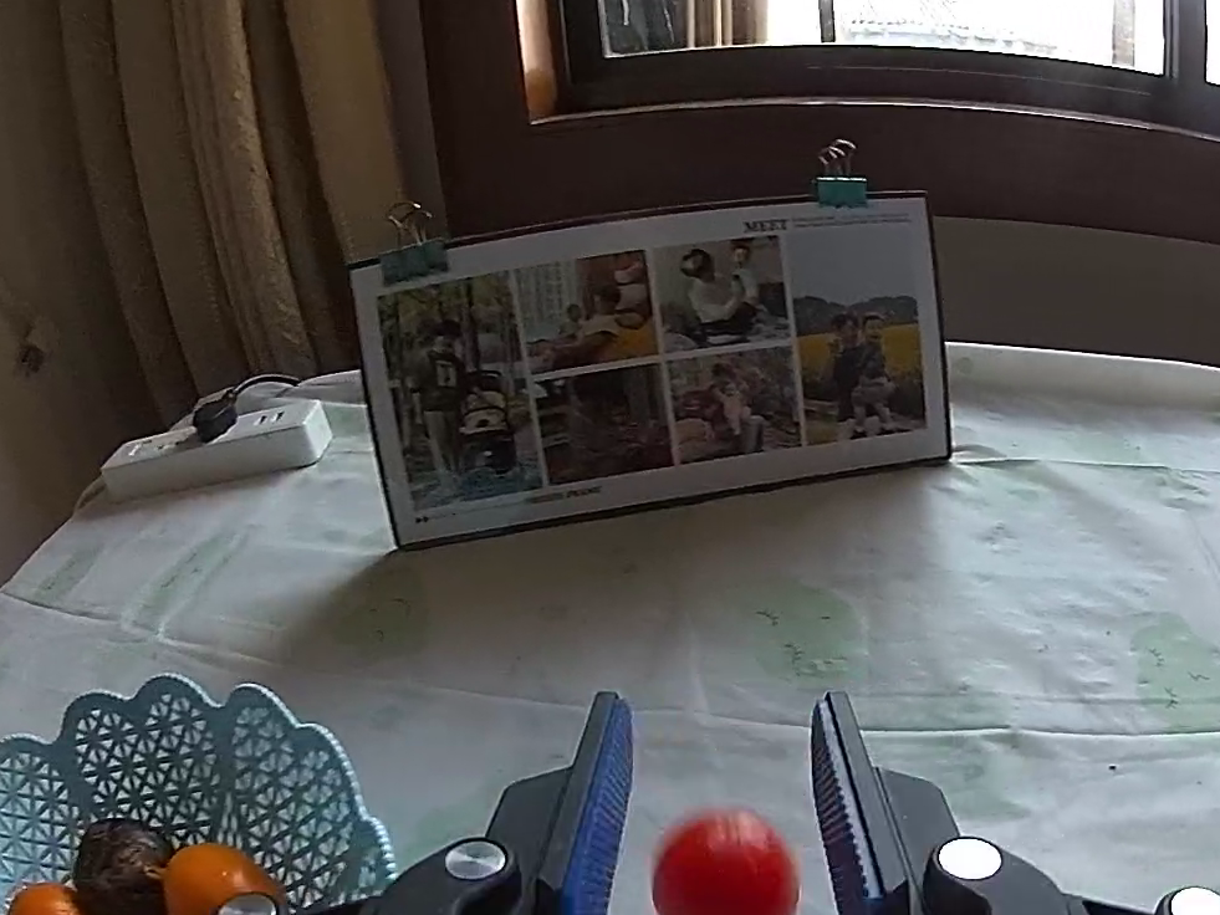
Suppose we store range-from-camera for the white power strip and the red cherry tomato seen at (726,882). Which gets the minimum of the two ranges, the red cherry tomato seen at (726,882) or the white power strip?
[A] the red cherry tomato
[B] the white power strip
[A]

If something is placed just left of the white power strip in the picture, is it on the side of the white power strip that faces the red cherry tomato seen at (726,882)?
[A] no
[B] yes
[A]

If the camera pans right, will the white power strip drift toward the middle of the frame?
[A] no
[B] yes
[A]

If this photo were rotated 180 degrees, which would then sit nearer the bottom edge, the red cherry tomato seen at (726,882) or the white power strip?
[A] the white power strip
[B] the red cherry tomato
[A]

